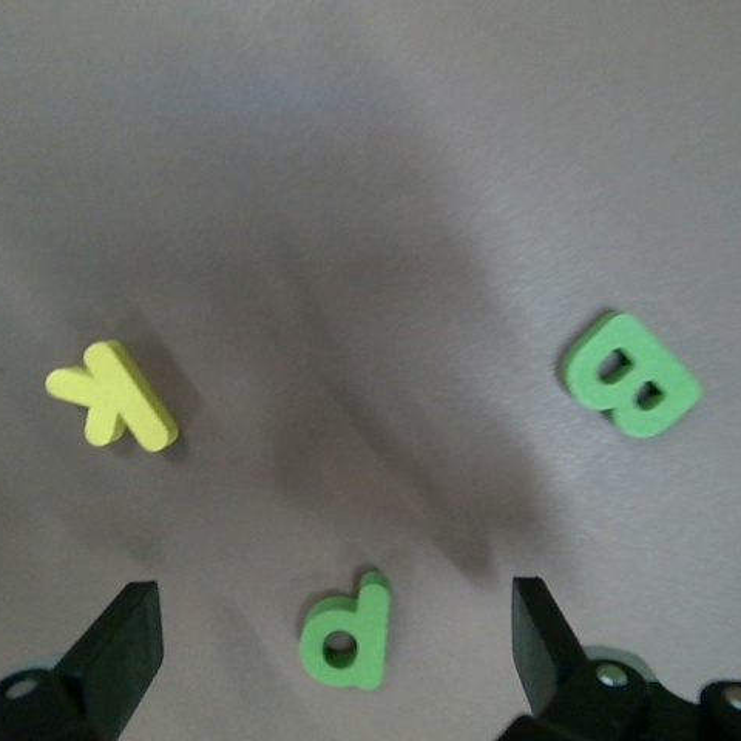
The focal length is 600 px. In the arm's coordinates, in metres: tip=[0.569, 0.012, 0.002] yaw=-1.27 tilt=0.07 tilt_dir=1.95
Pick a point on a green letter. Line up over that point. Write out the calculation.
Green letter: at (358, 667)
Spot straight below the gripper: (340, 579)
Error right in the picture ~ 0.006 m
Error up in the picture ~ -0.023 m
Picture right, in the arm's axes = (cos(yaw), sin(yaw)) = (cos(-1.27), sin(-1.27)) = (0.296, -0.955)
Picture up, in the arm's axes = (-sin(yaw), cos(yaw)) = (0.955, 0.296)
Move = error right * picture right + error up * picture up = 0.006 * (0.296, -0.955) + (-0.023) * (0.955, 0.296) = (-0.020, -0.013) m
Goal = tip + move = (0.569, 0.012) + (-0.020, -0.013) = (0.549, -0.001) m
Distance to move = sqrt((-0.020)**2 + (-0.013)**2) = 0.024 m
Lined up already (within 0.02 m)? 0.024 >= 0.02, so no
